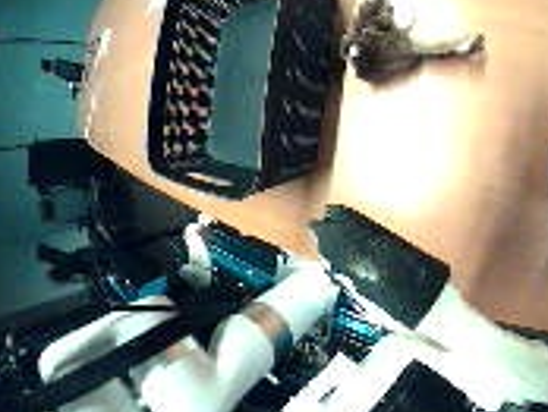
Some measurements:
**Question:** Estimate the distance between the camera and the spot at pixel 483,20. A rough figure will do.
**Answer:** around 16cm

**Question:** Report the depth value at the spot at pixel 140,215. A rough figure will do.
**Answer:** around 298cm

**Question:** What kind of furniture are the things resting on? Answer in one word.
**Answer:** Table

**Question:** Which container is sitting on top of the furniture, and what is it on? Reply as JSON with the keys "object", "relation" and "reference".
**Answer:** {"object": "black basket", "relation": "on", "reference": "table"}

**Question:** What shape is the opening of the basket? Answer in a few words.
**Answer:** Rectangular with rounded corners

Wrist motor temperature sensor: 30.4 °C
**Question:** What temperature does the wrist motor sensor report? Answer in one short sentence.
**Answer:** The wrist motor sensor reports 30.4 °C.

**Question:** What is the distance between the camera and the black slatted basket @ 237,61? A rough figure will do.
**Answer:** around 42cm

